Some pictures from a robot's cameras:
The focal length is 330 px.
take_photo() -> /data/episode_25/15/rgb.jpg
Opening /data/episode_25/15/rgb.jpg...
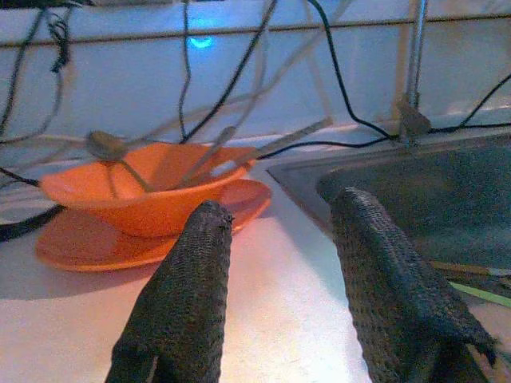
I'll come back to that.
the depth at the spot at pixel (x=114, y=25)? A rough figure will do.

43 cm.

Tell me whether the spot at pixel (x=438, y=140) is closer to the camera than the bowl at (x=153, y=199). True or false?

False.

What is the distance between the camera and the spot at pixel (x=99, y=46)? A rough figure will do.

45 cm.

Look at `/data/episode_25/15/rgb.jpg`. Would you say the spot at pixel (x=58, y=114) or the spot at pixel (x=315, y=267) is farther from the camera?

The spot at pixel (x=58, y=114).

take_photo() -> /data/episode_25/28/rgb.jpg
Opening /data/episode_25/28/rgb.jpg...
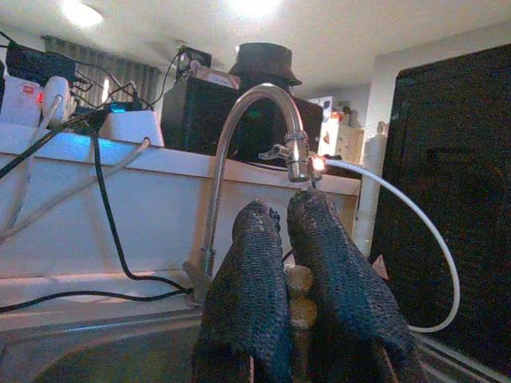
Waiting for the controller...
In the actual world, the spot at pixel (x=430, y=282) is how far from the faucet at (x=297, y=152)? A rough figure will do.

35 cm.

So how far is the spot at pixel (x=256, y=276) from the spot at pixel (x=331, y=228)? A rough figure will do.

2 cm.

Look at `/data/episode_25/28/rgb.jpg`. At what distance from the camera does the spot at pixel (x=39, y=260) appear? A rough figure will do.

44 cm.

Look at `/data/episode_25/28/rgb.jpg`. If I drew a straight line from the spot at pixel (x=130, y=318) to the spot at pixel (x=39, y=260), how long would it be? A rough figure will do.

14 cm.

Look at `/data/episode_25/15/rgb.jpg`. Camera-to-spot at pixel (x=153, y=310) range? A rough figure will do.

6 cm.

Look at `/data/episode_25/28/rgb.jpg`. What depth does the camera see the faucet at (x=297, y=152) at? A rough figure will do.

35 cm.

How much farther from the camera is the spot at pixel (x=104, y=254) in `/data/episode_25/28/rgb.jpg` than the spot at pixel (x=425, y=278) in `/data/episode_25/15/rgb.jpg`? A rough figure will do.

42 cm.

